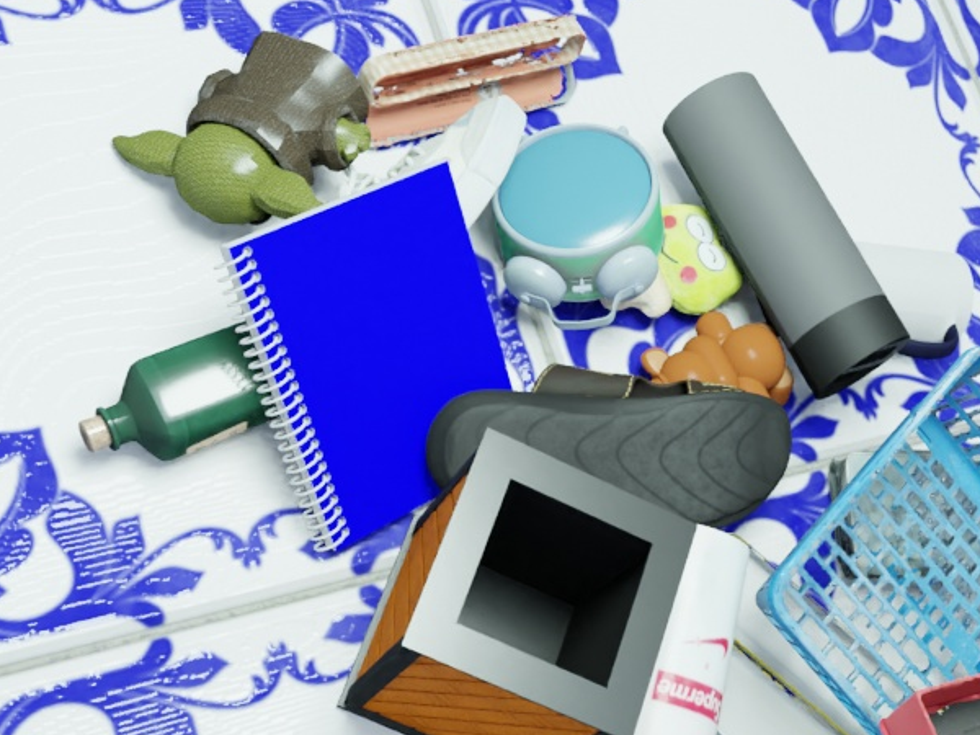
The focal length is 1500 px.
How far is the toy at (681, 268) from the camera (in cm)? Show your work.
Edge pixels: (610, 303), (725, 302)
True size across the line of sight: about 8.8 cm
Apparent size = sqrt((725 - 610)^2 + (303 - 302)^2) = 115 px
Depth = focal length * true size / apparent size = 1500 * 8.8 / 115 = 114.8 cm
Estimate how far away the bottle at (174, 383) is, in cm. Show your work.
Edge pixels: (81, 437), (256, 372)
True size across the line of sight: about 11.8 cm
Apparent size = sqrt((256 - 81)^2 + (437 - 372)^2) = 187 px
Depth = focal length * true size / apparent size = 1500 * 11.8 / 187 = 94.7 cm
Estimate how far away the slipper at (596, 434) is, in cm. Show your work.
Edge pixels: (435, 417), (787, 466)
True size across the line of sight: about 24.7 cm
Apparent size = sqrt((787 - 435)^2 + (466 - 417)^2) = 355 px
Depth = focal length * true size / apparent size = 1500 * 24.7 / 355 = 104.4 cm
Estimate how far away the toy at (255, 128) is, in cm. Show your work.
Edge pixels: (180, 197), (354, 73)
True size across the line of sight: about 14.6 cm
Apparent size = sqrt((354 - 180)^2 + (197 - 73)^2) = 214 px
Depth = focal length * true size / apparent size = 1500 * 14.6 / 214 = 102.3 cm
